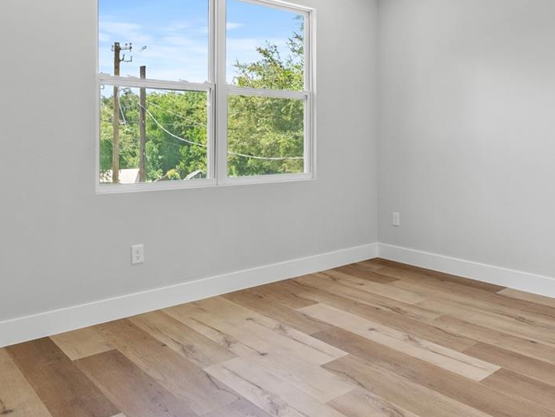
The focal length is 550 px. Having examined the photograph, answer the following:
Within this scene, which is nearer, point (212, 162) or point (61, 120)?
point (61, 120)

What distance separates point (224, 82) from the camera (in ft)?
13.5

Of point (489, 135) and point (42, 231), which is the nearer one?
point (42, 231)

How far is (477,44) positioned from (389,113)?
3.62ft

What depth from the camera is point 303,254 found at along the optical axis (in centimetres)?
469

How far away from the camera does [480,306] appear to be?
12.1 ft

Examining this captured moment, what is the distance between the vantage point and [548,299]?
3.75m

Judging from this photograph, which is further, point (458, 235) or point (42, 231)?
point (458, 235)

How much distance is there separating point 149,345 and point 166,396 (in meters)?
0.65

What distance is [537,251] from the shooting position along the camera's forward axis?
3846 millimetres

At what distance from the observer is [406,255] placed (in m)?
4.94

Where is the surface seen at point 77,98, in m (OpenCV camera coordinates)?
(-1.16, -0.67, 3.46)

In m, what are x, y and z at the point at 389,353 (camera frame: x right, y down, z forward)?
(0.62, 0.77, 3.01)

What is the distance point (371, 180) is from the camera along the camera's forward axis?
5120mm

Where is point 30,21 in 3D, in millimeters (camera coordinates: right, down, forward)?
(-1365, -1067, 3252)

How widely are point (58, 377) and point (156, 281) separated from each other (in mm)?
1047

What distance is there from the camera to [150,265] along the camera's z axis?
12.6 feet

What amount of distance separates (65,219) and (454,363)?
2352mm

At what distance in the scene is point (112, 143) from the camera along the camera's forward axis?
3.67m

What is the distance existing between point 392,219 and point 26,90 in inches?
123

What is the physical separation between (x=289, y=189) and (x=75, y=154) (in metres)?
1.67
